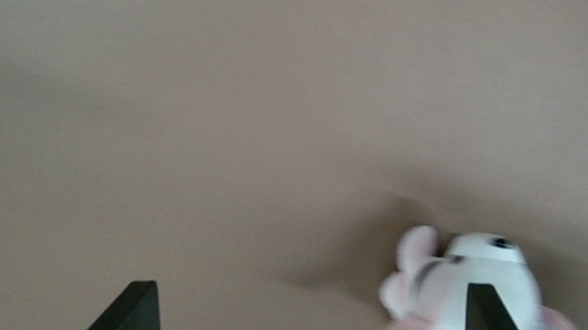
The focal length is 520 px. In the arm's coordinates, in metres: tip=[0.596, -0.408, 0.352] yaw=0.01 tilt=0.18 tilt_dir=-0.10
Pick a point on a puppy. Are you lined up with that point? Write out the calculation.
Puppy: pixel (446, 294)
Where the gripper would land: (270, 144)
Gap right in the picture: about 0.131 m
Gap up in the picture: about -0.107 m
Picture right, in the arm's axes = (cos(yaw), sin(yaw)) = (cos(0.01), sin(0.01)) = (1.000, 0.010)
Picture up, in the arm's axes = (-sin(yaw), cos(yaw)) = (-0.010, 1.000)
Move = gap right * picture right + gap up * picture up = 0.131 * (1.000, 0.010) + (-0.107) * (-0.010, 1.000) = (0.132, -0.106) m
Goal = tip + move = (0.596, -0.408) + (0.132, -0.106) = (0.728, -0.514) m
Length of the move = sqrt(0.132^2 + (-0.106)^2) = 0.169 m
Lined up (within 0.02 m)? 0.169 >= 0.02, so no
